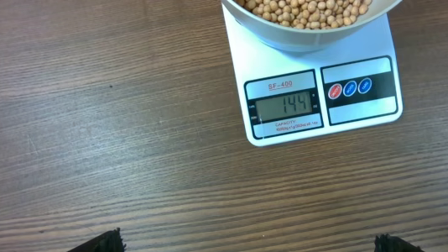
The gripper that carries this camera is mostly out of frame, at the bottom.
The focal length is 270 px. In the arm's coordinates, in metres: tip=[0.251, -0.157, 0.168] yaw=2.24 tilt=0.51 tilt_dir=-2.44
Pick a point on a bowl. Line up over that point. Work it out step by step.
Bowl: at (288, 39)
Going straight down, the gripper lands at: (258, 195)
Error right in the image: about 0.020 m
Error up in the image: about 0.118 m
Image right, in the arm's axes = (cos(yaw), sin(yaw)) = (cos(2.24), sin(2.24)) = (-0.620, 0.784)
Image up, in the arm's axes = (-sin(yaw), cos(yaw)) = (-0.784, -0.620)
Move = error right * image right + error up * image up = 0.020 * (-0.620, 0.784) + 0.118 * (-0.784, -0.620) = (-0.105, -0.057) m
New position = tip + move = (0.251, -0.157) + (-0.105, -0.057) = (0.146, -0.214) m
Distance to move = sqrt((-0.105)^2 + (-0.057)^2) = 0.119 m
Lined up to begin with (within 0.02 m)? 0.119 >= 0.02, so no
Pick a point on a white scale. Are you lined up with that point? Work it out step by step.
White scale: at (325, 91)
Going straight down, the gripper lands at: (258, 195)
Error right in the image: about 0.062 m
Error up in the image: about 0.100 m
Image right, in the arm's axes = (cos(yaw), sin(yaw)) = (cos(2.24), sin(2.24)) = (-0.620, 0.784)
Image up, in the arm's axes = (-sin(yaw), cos(yaw)) = (-0.784, -0.620)
Move = error right * image right + error up * image up = 0.062 * (-0.620, 0.784) + 0.100 * (-0.784, -0.620) = (-0.117, -0.013) m
New position = tip + move = (0.251, -0.157) + (-0.117, -0.013) = (0.134, -0.170) m
Distance to move = sqrt((-0.117)^2 + (-0.013)^2) = 0.118 m
Lined up (within 0.02 m)? 0.118 >= 0.02, so no
